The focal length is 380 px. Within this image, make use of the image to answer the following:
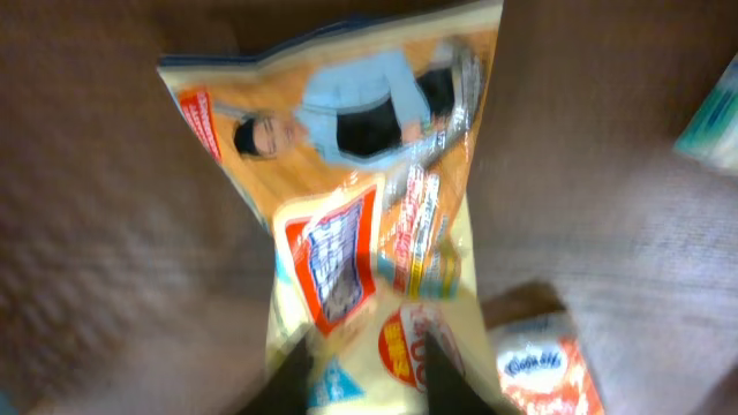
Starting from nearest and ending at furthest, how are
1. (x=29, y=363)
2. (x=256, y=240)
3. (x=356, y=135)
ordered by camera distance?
1. (x=356, y=135)
2. (x=256, y=240)
3. (x=29, y=363)

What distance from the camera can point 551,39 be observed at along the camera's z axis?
153mm

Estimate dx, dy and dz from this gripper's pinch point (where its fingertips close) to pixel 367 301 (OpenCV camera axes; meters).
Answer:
(-0.001, 0.012, 0.090)

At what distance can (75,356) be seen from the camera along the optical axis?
0.297 metres

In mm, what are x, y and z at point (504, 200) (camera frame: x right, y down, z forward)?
(67, -4, 186)

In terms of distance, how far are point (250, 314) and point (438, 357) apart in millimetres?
202

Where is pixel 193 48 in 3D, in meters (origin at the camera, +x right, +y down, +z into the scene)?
(-0.083, -0.075, 0.175)

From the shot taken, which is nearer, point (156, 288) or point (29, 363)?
point (156, 288)

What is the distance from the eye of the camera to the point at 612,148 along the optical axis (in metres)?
0.168

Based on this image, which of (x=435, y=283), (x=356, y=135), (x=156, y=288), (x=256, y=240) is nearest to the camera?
(x=356, y=135)

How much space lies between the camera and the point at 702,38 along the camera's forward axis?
145mm

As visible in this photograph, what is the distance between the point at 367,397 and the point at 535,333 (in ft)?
0.324

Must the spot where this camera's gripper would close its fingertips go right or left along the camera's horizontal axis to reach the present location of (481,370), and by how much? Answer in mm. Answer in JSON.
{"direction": "right", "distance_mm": 49}

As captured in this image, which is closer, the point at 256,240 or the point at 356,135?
the point at 356,135

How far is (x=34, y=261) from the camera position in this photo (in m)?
0.254

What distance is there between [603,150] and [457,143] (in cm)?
7.5

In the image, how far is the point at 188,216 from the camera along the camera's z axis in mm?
219

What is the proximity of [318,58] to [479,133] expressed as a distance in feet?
0.264

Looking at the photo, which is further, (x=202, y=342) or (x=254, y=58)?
(x=202, y=342)

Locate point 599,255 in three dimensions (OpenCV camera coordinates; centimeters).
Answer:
(11.8, 2.4, 19.2)

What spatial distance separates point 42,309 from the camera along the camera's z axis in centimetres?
27.6

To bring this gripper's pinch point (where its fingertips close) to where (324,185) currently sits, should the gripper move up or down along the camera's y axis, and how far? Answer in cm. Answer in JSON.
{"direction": "up", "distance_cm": 4.2}

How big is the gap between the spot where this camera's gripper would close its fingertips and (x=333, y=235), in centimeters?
7.0

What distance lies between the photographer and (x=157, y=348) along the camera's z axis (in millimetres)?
278

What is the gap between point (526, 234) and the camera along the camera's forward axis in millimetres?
193

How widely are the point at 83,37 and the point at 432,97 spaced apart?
174 millimetres

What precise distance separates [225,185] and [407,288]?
0.113 meters
